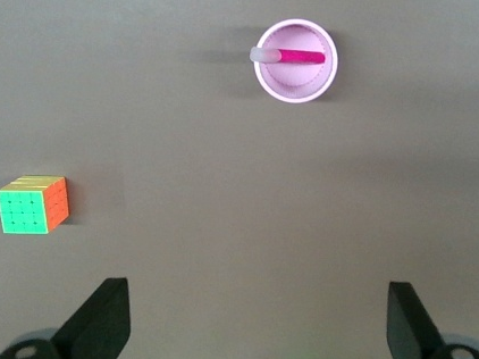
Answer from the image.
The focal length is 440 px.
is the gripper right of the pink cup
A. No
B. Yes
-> A
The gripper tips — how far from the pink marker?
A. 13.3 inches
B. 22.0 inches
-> A
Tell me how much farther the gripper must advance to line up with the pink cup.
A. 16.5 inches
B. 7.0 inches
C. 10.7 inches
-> A
